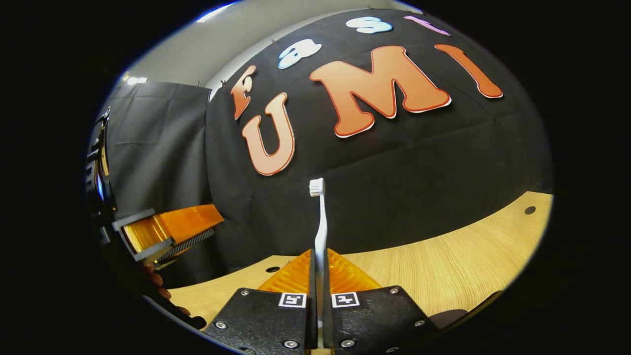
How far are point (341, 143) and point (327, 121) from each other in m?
0.094

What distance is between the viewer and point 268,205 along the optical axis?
2.109ft

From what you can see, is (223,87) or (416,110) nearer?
(416,110)

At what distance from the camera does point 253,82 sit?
64.7 cm

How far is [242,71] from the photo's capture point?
28.53 inches

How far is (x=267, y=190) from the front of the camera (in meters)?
0.640

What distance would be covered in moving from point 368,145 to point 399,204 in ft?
0.678

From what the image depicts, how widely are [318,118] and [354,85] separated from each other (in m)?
0.172

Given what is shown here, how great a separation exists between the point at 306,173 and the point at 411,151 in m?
0.341

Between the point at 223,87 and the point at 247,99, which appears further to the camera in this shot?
the point at 223,87

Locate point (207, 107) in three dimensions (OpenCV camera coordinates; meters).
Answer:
(-0.860, -0.654, 0.872)

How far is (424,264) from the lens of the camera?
256mm

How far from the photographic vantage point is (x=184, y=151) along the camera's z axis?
27.14 inches

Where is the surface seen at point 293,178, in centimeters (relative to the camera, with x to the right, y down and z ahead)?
(-9.0, -1.1, 56.7)

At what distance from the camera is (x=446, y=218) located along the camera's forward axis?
0.328 m

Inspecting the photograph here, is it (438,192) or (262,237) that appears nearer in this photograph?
(438,192)

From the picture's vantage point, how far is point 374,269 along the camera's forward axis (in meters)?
0.329

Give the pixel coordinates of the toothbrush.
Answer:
[320, 232]
